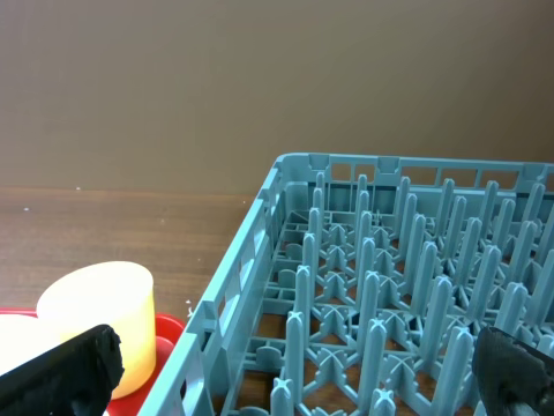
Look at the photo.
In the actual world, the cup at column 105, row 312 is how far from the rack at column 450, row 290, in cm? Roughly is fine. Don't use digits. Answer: Twenty-five centimetres
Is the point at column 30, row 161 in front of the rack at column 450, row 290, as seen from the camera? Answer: No
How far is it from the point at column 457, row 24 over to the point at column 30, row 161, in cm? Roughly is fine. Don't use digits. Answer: Seventy-two centimetres
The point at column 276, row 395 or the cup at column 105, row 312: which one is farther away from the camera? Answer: The cup at column 105, row 312
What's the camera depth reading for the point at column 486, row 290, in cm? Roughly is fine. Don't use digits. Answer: Thirty-two centimetres
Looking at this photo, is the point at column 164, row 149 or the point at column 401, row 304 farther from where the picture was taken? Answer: The point at column 164, row 149
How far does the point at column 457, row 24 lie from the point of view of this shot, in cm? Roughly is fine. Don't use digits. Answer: Fifty centimetres
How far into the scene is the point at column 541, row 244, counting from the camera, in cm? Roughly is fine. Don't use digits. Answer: Forty-two centimetres
